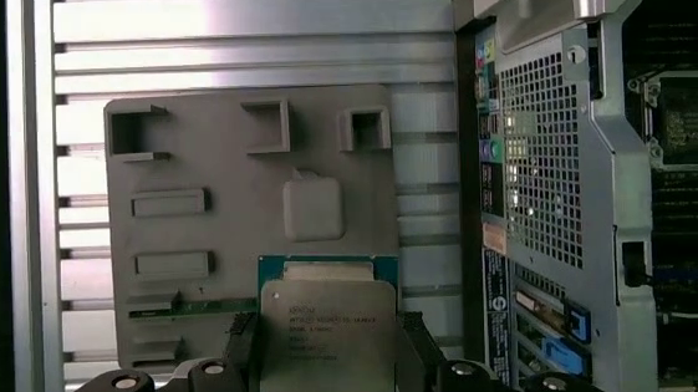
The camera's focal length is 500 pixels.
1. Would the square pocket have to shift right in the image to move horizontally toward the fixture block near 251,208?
no
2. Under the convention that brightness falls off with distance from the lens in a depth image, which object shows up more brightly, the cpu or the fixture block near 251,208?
the cpu
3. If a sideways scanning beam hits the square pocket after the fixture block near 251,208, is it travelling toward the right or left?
right
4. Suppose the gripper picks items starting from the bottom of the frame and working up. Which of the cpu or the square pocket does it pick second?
the square pocket
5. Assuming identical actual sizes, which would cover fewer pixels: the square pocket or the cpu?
the square pocket
